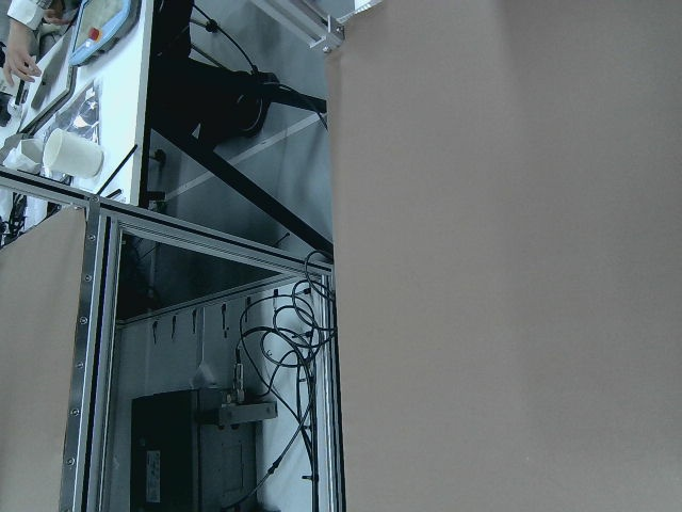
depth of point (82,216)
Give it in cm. about 92.4 cm
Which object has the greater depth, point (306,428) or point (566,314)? point (306,428)
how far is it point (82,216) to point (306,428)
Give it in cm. about 83.0 cm
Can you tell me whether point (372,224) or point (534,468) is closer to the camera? point (534,468)
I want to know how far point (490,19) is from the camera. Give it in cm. about 45.8 cm
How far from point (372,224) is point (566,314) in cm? about 19.9 cm
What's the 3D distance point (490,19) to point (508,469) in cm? about 38.9 cm
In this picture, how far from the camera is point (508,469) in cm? about 37.0 cm
